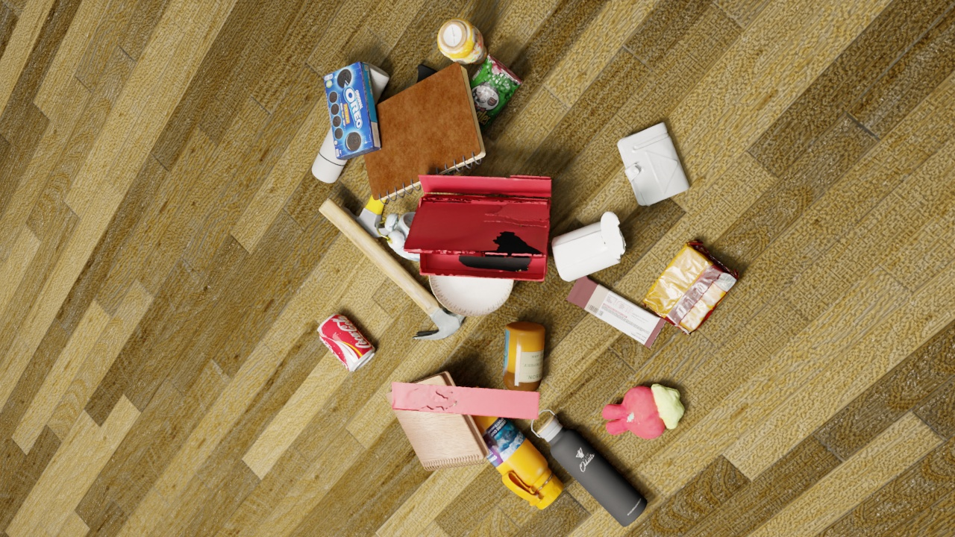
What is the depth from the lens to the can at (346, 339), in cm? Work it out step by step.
Opposite edges: (325, 319), (365, 363)
Actual size across the line of sight ≈ 11.3 cm
Apparent size = √((365 - 325)² + (363 - 319)²) = 59 px
Focal length ≈ 680 px
Depth = focal length × actual size / apparent size = 680 × 11.3 / 59 = 130.2 cm
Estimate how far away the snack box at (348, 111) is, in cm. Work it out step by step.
Opposite edges: (347, 65), (360, 155)
Actual size across the line of sight ≈ 15.5 cm
Apparent size = √((360 - 347)² + (155 - 65)²) = 91 px
Depth = focal length × actual size / apparent size = 680 × 15.5 / 91 = 115.8 cm
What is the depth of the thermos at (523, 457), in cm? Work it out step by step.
Opposite edges: (474, 415), (551, 503)
Actual size across the line of sight ≈ 20.6 cm
Apparent size = √((551 - 474)² + (503 - 415)²) = 117 px
Depth = focal length × actual size / apparent size = 680 × 20.6 / 117 = 119.7 cm
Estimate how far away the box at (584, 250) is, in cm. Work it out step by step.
Opposite edges: (554, 260), (622, 234)
Actual size across the line of sight ≈ 11.4 cm
Apparent size = √((622 - 554)² + (260 - 234)²) = 73 px
Depth = focal length × actual size / apparent size = 680 × 11.4 / 73 = 106.2 cm
